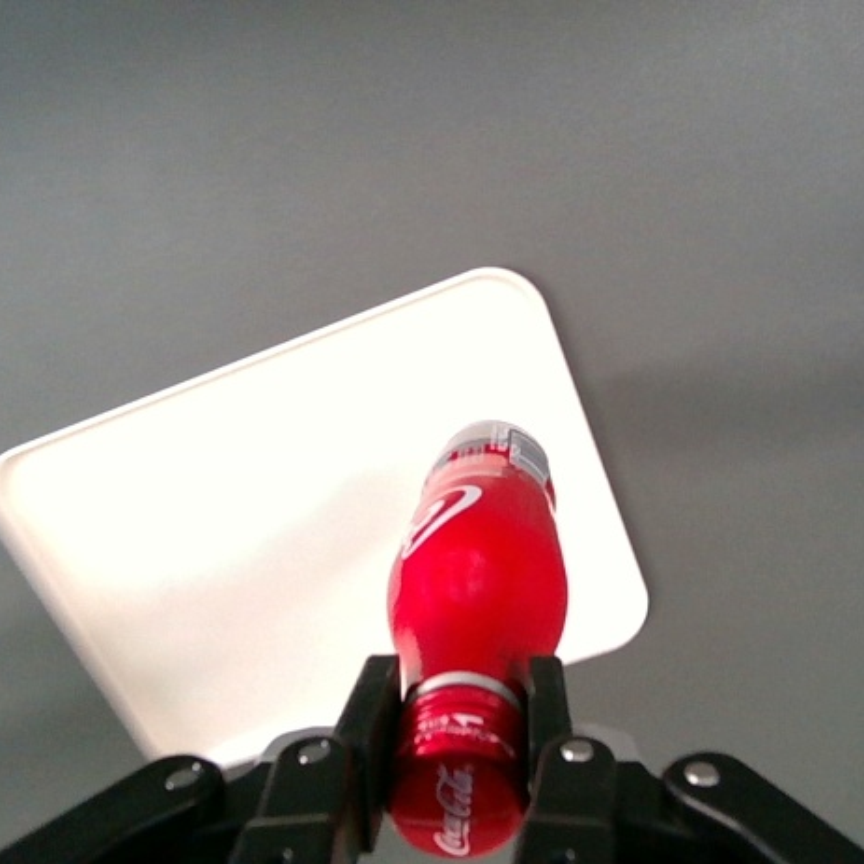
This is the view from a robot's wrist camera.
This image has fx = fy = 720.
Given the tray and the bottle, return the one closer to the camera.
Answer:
the bottle
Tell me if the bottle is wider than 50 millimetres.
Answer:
no
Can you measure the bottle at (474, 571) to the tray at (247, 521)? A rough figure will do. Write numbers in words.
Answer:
three hundred twenty-five millimetres
